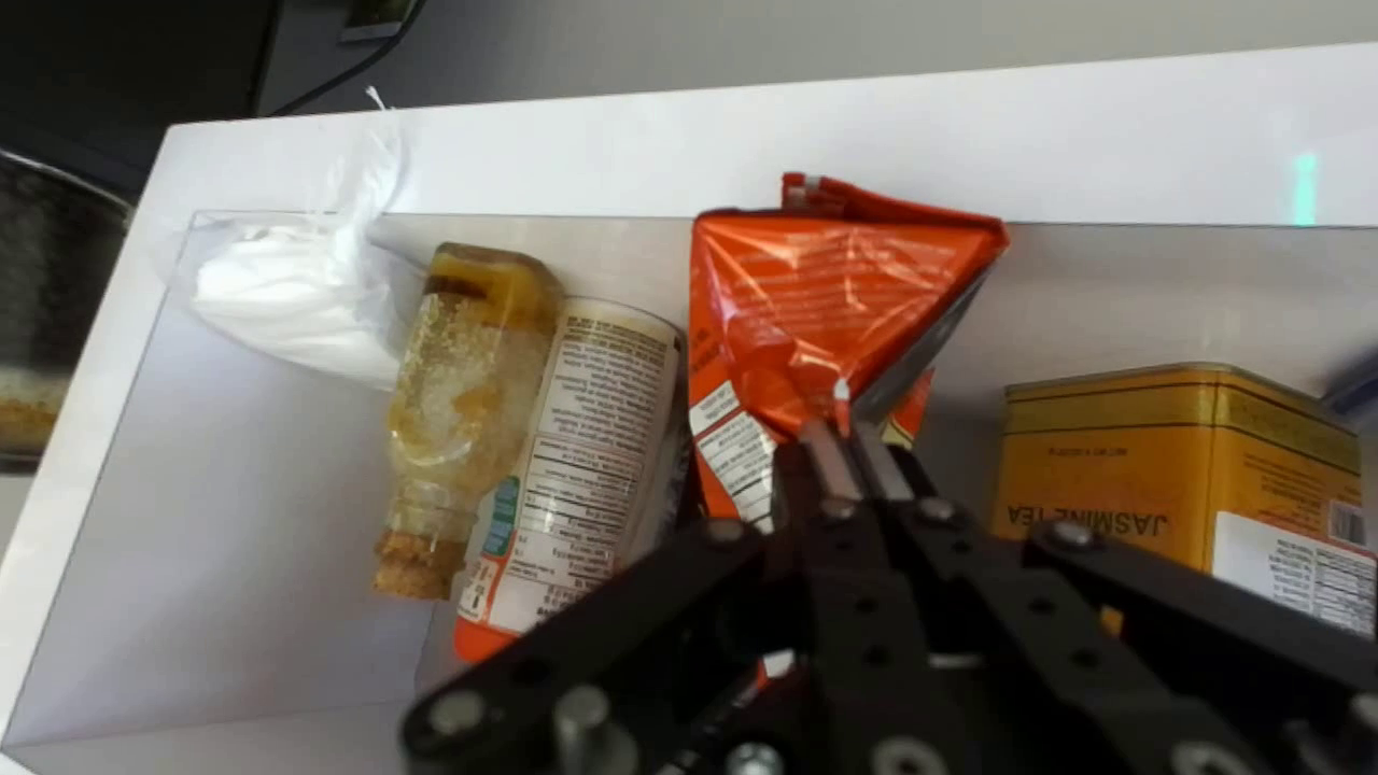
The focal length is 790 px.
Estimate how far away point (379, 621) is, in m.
0.41
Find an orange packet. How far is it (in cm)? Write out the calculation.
Pixel: (825, 276)
Edges: (693, 232), (870, 381)
Size in pixels = √((870 - 693)² + (381 - 232)²) = 231 px
Real size ≈ 4.8 cm
Distance from the camera = focal length · real size / size in pixels = 790 · 4.8 / 231 = 16.4 cm
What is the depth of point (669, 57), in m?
0.49
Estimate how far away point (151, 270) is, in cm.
32.1
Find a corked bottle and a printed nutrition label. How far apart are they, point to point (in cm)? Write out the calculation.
Corked bottle: at (470, 372), depth ≈ 27.2 cm
Printed nutrition label: at (595, 439), depth ≈ 29.8 cm
Offset across the image ≈ 4.7 cm
Depth offset = 29.8 - 27.2 = 2.6 cm
Straight-line distance = √(offset across the image² + depth offset²) = √(4.7² + 2.6²) = 5.4 cm
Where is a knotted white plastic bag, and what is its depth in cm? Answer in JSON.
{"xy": [284, 278], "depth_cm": 27.9}
